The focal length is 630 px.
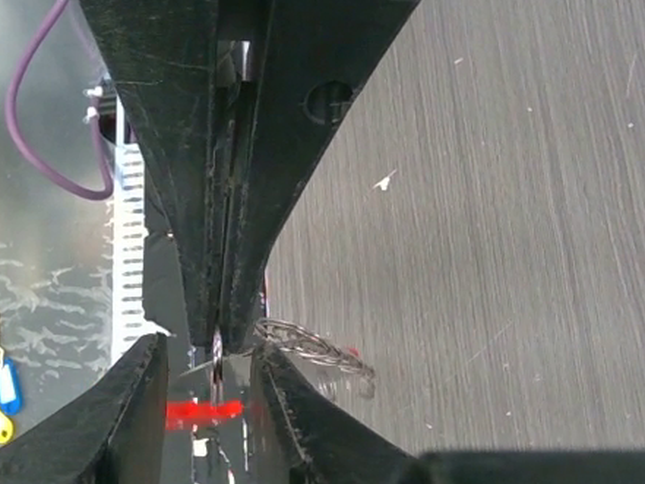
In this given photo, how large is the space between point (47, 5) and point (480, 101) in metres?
0.411

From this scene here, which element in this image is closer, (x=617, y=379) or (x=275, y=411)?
(x=275, y=411)

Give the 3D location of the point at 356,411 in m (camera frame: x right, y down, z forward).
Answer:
(0.024, 0.128, 0.479)

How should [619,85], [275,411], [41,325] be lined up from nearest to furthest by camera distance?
1. [275,411]
2. [41,325]
3. [619,85]

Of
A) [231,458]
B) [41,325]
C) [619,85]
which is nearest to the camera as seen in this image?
[231,458]

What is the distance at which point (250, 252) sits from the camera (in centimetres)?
13.4

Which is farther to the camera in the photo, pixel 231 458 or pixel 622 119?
pixel 622 119

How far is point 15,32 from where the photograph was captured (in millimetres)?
584

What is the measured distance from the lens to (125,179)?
0.535 metres

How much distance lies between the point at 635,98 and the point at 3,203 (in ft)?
1.735

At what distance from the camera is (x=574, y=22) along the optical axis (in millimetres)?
555

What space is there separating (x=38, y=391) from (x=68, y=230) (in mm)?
140

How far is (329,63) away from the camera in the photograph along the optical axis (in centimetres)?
10.0

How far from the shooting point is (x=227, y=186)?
12.5 cm

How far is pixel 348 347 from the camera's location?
0.493 m

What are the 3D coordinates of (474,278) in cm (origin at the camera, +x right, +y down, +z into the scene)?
(11.2, 2.9, 50.2)

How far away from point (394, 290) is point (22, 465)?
44.2cm

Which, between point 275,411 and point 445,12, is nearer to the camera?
point 275,411

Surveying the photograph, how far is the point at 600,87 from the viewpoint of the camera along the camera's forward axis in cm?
53.8

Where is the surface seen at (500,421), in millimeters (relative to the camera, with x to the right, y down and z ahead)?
(126, 130, 473)

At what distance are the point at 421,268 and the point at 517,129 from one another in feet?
0.442

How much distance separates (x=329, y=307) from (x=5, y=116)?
0.351 metres

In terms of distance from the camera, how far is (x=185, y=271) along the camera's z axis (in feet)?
0.453
